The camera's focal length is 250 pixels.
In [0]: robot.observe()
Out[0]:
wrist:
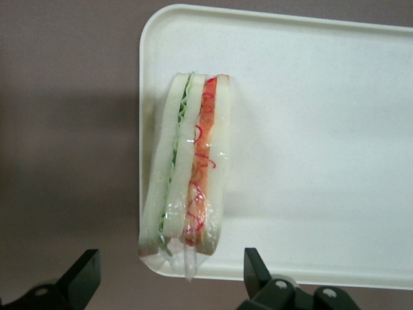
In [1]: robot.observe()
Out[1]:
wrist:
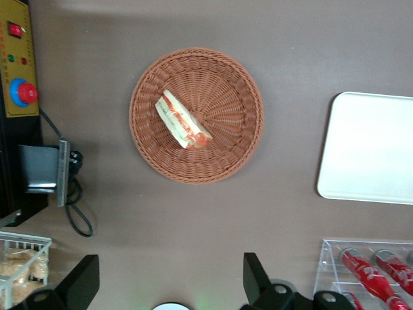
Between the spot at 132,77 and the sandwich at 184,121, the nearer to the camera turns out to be the sandwich at 184,121.
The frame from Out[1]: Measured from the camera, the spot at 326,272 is 69.8 centimeters away.
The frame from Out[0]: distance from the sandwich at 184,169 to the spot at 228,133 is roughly 4.9 centimeters
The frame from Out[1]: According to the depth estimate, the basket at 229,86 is 56.9 centimeters from the camera.
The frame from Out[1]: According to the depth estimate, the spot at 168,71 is 55.2 centimeters from the camera.
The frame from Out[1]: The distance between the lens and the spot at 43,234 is 67.2 centimeters.
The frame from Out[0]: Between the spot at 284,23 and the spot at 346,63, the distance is 6.7 centimeters.
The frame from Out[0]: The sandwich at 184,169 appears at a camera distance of 17.3 centimeters.
